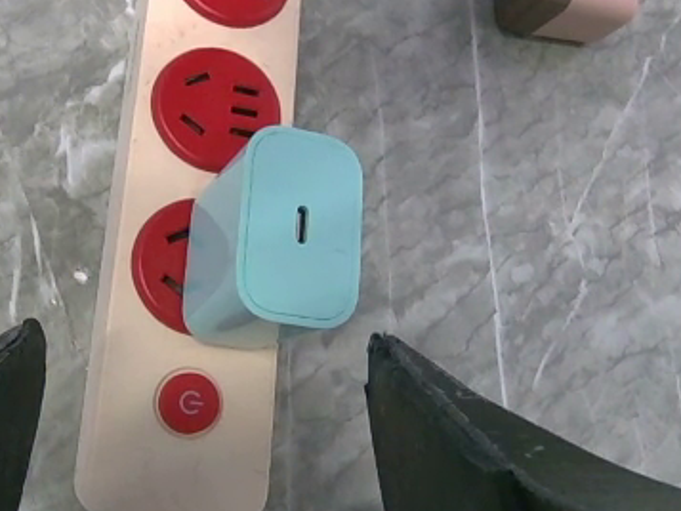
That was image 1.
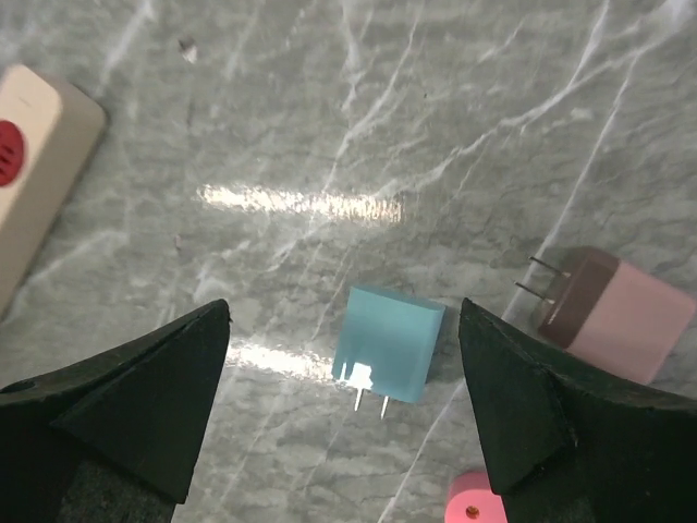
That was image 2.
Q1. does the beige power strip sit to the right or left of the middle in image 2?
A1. left

